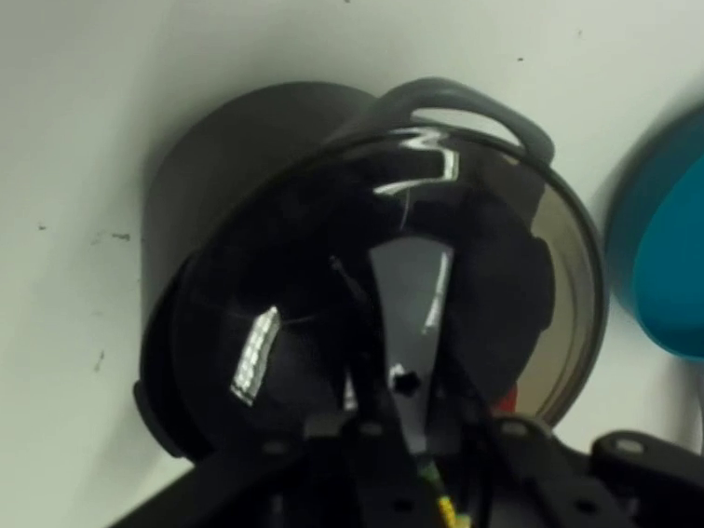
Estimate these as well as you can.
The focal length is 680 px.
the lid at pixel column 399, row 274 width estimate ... 7.1 centimeters.
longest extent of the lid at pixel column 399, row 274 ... 10.9 centimeters.
